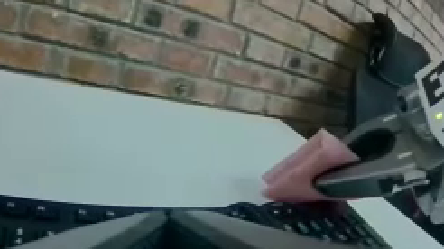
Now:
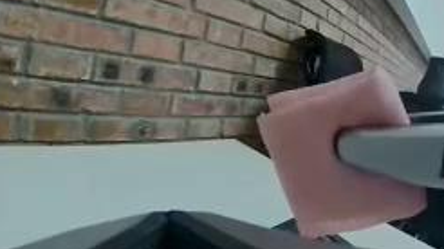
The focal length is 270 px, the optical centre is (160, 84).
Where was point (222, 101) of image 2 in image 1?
[270, 75]
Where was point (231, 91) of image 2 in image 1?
[282, 65]
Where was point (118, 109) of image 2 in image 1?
[156, 59]
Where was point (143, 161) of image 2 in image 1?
[173, 116]
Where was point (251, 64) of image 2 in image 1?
[308, 40]
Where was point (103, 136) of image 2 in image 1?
[138, 86]
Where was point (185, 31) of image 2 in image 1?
out of view
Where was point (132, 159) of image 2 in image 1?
[162, 112]
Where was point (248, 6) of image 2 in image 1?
out of view
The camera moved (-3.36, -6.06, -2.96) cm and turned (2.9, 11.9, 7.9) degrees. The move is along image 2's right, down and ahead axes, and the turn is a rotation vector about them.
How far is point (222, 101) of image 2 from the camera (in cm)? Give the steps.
Same point in image 1: (270, 75)
Lens distortion: too large to triangulate
Estimated depth: about 67.8 cm
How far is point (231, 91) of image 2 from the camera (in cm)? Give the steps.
Same point in image 1: (282, 65)
Lens distortion: too large to triangulate
Estimated depth: about 68.5 cm
